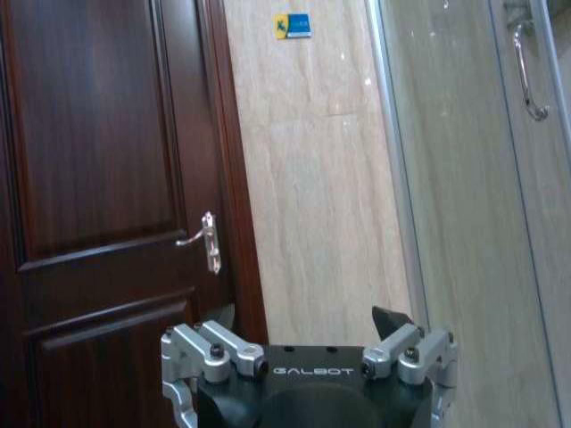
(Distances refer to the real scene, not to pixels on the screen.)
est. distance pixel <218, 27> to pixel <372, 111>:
53.8 centimetres.
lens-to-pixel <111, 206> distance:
86.5 centimetres.
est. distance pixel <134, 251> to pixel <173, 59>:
47.4 centimetres.
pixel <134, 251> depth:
86.8 centimetres.
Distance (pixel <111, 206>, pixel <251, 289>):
46.0 centimetres.
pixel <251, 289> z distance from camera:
83.0 centimetres.
